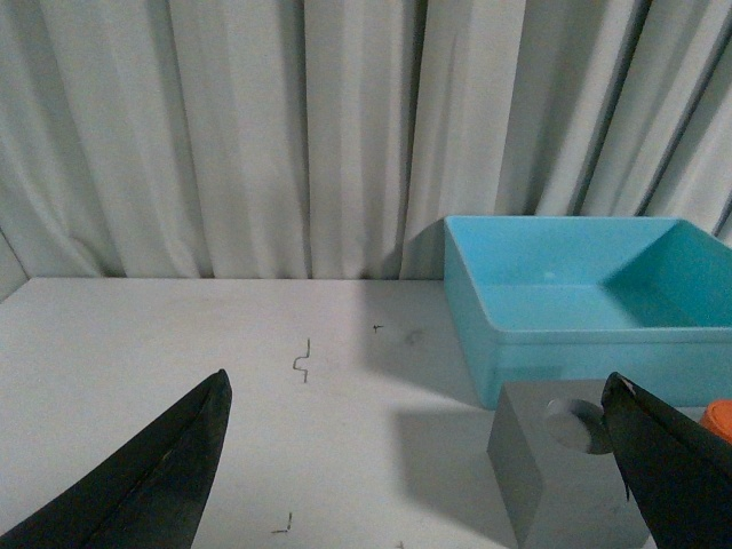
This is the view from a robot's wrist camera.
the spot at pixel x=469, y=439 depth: 410 mm
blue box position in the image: x=578, y=303
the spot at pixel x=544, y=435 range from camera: 311 mm
